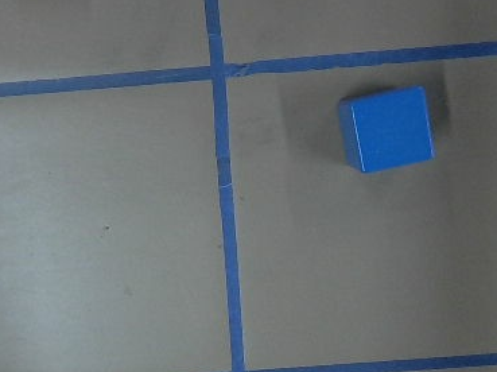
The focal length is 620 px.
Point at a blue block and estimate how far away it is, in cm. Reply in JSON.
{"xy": [385, 127], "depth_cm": 41.6}
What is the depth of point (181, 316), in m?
0.49
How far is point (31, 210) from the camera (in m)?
0.48
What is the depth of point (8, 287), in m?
0.49
